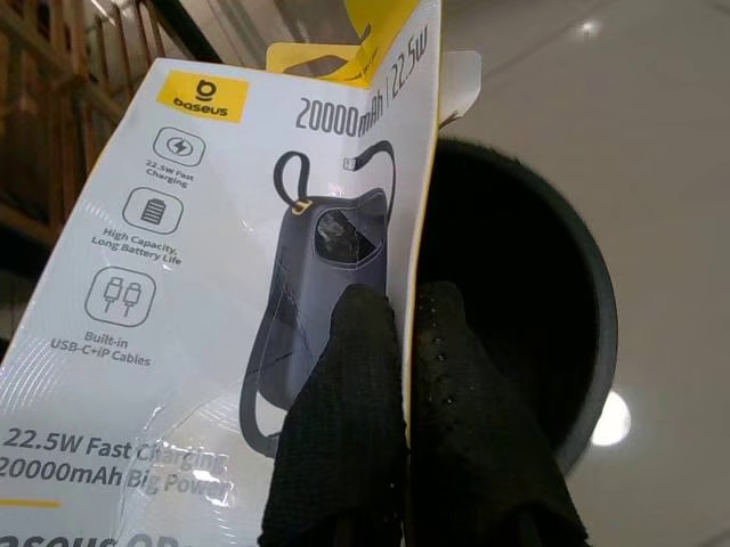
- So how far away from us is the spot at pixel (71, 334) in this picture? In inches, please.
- roughly 4.3 in
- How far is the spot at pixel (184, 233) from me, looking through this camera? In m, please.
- roughly 0.125 m
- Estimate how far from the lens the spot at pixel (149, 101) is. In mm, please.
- roughly 142 mm
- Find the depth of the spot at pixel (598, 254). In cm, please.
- roughly 22.9 cm
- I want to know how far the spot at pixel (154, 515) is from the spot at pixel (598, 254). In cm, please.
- roughly 21.6 cm
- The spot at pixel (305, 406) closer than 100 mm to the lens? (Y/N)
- Y
